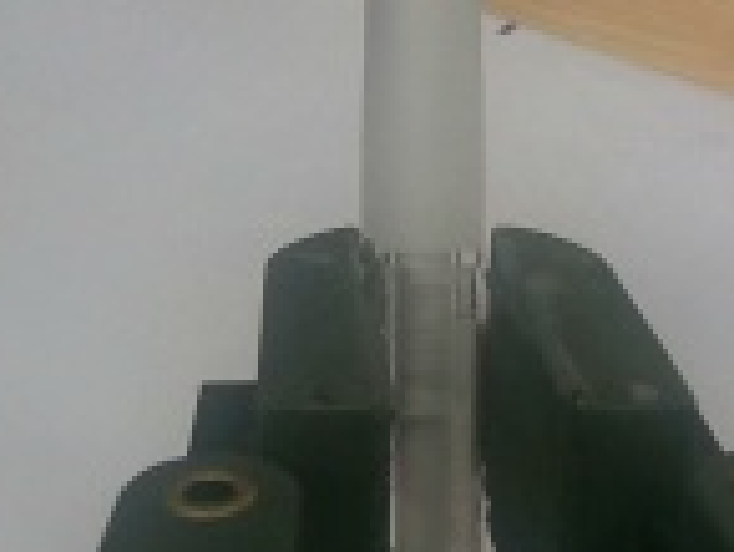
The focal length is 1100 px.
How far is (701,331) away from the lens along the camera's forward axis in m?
0.259

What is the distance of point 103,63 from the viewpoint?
0.366m

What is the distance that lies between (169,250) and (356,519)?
22.8cm

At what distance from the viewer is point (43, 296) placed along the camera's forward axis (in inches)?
11.57

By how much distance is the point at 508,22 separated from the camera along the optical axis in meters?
0.352

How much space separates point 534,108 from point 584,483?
25.5cm

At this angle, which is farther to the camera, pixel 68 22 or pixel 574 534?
pixel 68 22

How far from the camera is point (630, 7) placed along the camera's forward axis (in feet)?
1.254

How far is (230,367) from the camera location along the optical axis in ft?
0.883

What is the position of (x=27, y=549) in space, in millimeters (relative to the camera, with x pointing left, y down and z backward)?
(75, 61, -239)

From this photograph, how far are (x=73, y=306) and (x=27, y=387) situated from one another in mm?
28

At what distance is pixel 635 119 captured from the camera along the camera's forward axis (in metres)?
0.314

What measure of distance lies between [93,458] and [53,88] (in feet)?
0.499

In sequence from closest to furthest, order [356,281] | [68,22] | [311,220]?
[356,281]
[311,220]
[68,22]

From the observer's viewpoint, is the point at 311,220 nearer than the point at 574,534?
No

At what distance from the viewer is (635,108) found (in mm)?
317

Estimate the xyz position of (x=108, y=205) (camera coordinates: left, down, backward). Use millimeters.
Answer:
(74, -20, -317)
